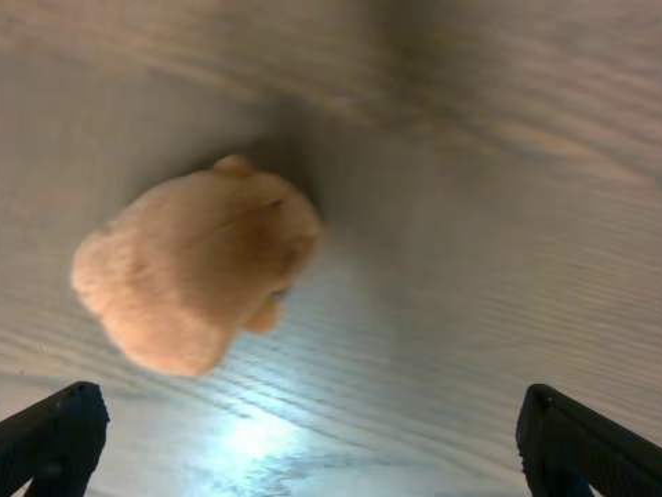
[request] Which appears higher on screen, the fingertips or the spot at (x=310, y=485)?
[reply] The fingertips.
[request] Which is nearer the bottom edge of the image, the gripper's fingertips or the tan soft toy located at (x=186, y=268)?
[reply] The gripper's fingertips.
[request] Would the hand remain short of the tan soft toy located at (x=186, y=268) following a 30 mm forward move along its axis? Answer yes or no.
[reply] Yes.
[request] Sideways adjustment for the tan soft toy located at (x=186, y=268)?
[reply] Left 45 mm.
